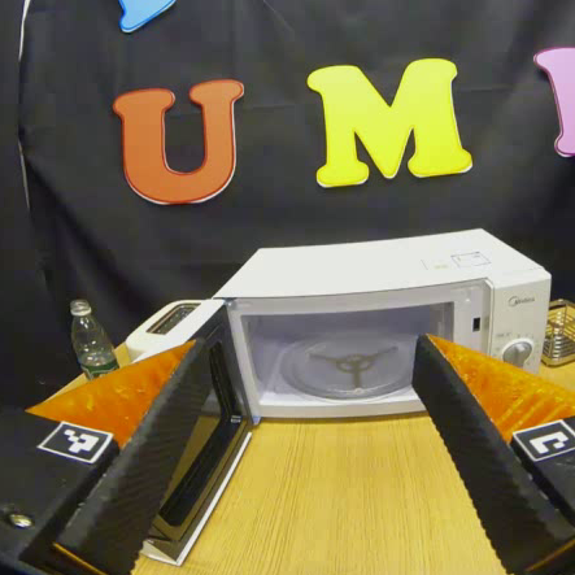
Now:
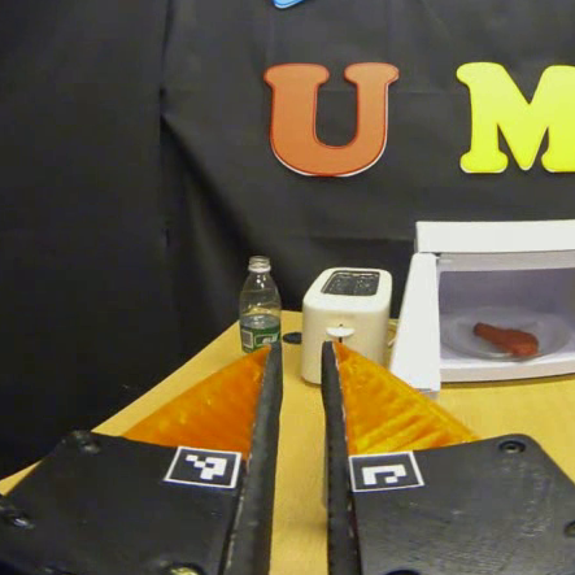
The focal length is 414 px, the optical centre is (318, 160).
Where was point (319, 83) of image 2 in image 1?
[166, 108]
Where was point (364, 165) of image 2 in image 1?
[215, 189]
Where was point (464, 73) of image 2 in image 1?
[315, 80]
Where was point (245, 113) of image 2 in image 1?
[100, 145]
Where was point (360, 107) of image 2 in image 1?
[207, 128]
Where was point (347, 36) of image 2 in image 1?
[194, 54]
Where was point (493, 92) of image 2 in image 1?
[349, 98]
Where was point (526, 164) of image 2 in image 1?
[390, 171]
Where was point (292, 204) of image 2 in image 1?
[152, 234]
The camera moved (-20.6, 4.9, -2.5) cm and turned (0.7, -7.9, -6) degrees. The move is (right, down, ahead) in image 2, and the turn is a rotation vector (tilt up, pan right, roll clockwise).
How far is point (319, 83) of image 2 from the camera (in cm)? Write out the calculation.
Same point in image 1: (166, 108)
Lens distortion: too large to triangulate
Estimated depth ≈ 94.7 cm
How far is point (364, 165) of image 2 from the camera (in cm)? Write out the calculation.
Same point in image 1: (215, 189)
Lens distortion: small
Corrected for the turn = (215, 189) rotated by (-0.7, 7.9, 6) degrees = (271, 186)
Disparity in x = 271 − 364 = -93 px
Pixels from centre = 271 − 318 = -47 px
Depth = (focal length × move right − pixels from centre × move ahead) / disparity = (414 × (-20.6) − (-47) × (-2.5)) / (-93) = (-8528.4 − 117.5) / (-93) = -8645.9 / (-93) = 93.0 cm
